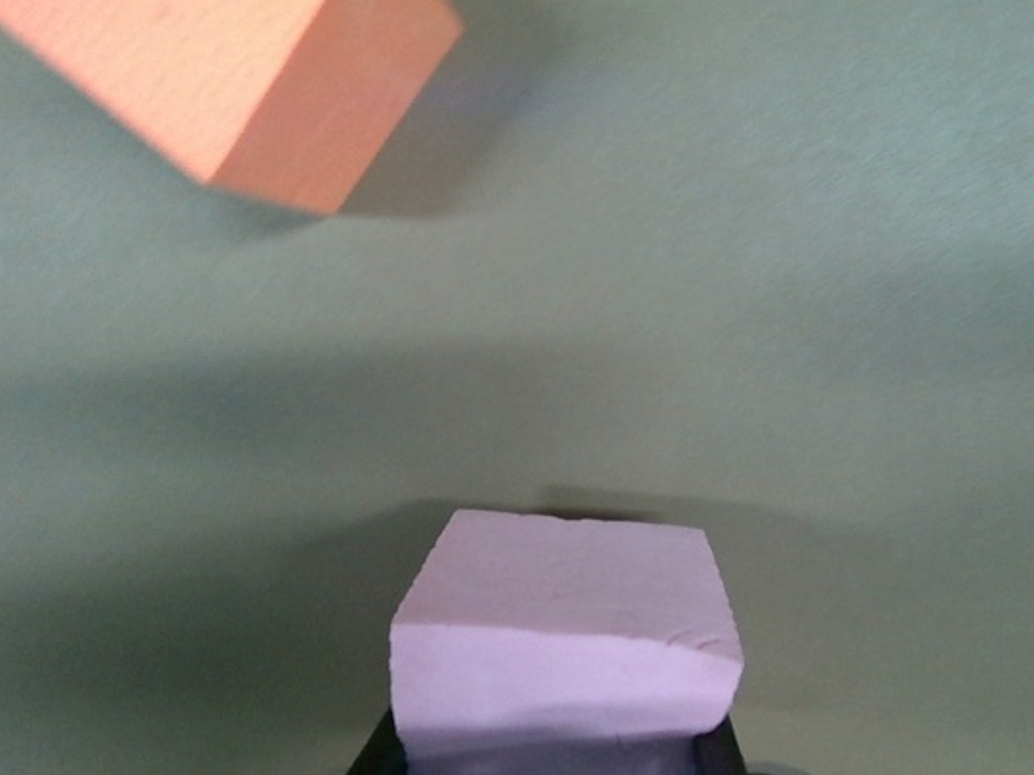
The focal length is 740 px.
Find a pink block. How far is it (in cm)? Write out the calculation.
Location: (568, 654)
Edge pixels: (393, 703), (720, 720)
Size in the image = sqrt((720 - 393)^2 + (720 - 703)^2) = 327 px
Physical size: about 5.7 cm
Depth = focal length * physical size / size in the image = 740 * 5.7 / 327 = 12.9 cm
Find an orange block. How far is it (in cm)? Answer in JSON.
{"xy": [271, 96], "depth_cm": 13.2}
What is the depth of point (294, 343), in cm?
20.8
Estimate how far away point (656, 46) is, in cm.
18.8
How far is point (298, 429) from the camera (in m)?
0.213
